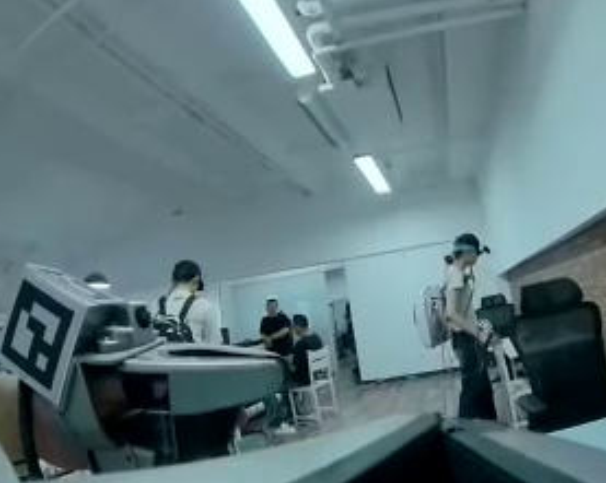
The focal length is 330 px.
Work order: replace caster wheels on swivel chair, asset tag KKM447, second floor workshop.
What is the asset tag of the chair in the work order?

KKM447

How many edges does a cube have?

12 edges

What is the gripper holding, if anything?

Nothing that I can see.

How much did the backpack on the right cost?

The photo can't tell me that.

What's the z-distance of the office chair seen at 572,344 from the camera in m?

approximately 1.16 metres

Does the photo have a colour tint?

Yes, the whole photo has a cool blue-green tint.

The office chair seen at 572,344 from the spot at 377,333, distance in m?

approximately 3.64 metres

